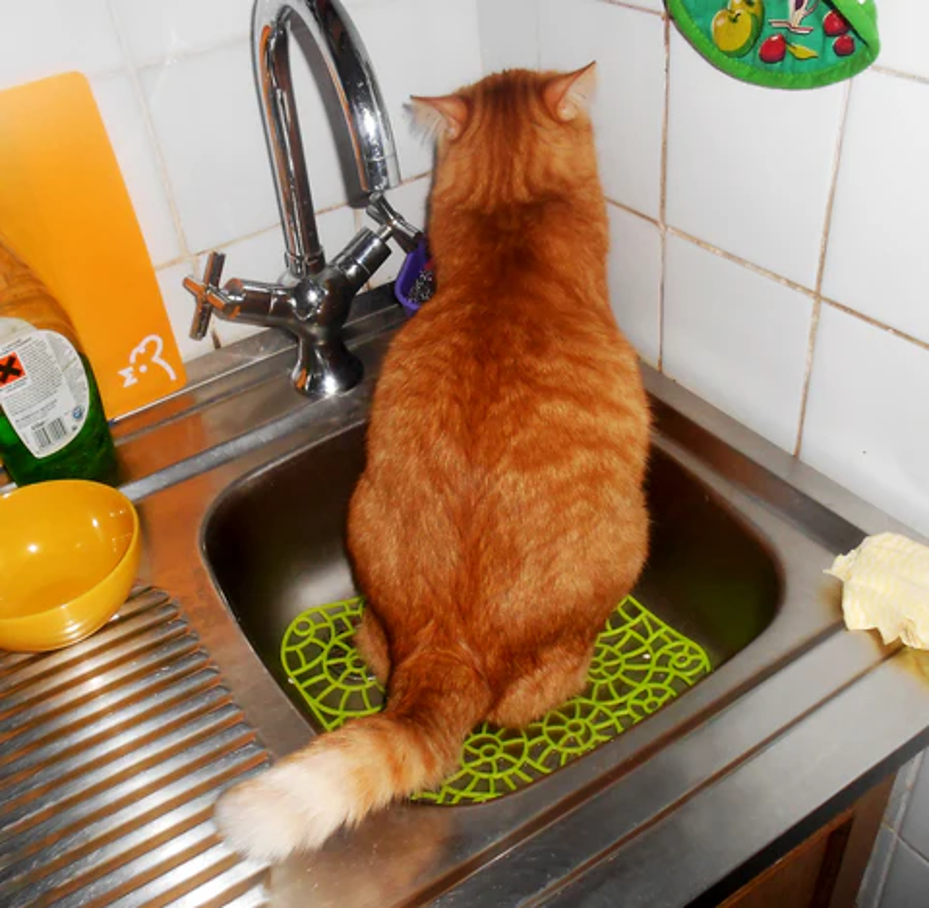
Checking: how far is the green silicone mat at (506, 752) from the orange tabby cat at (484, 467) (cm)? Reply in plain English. Taking depth into account, the green silicone mat at (506, 752) and the orange tabby cat at (484, 467) are 18.5 cm apart.
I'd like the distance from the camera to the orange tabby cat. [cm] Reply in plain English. The range from the camera to the orange tabby cat is 86.7 cm.
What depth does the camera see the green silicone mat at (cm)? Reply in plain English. The estimated depth of the green silicone mat from the camera is 91.1 cm.
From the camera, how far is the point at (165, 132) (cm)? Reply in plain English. In camera coordinates, the point at (165, 132) has a depth of 95.6 cm.
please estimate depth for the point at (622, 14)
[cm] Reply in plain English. The camera is separated from the point at (622, 14) by 91.7 cm.
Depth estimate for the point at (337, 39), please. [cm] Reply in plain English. Looking through the camera, the point at (337, 39) is about 83.5 cm away.
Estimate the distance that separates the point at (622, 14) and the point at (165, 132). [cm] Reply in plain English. As the crow flies, the point at (622, 14) to the point at (165, 132) is 30.7 cm.
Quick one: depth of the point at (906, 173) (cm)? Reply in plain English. Looking through the camera, the point at (906, 173) is about 78.7 cm away.
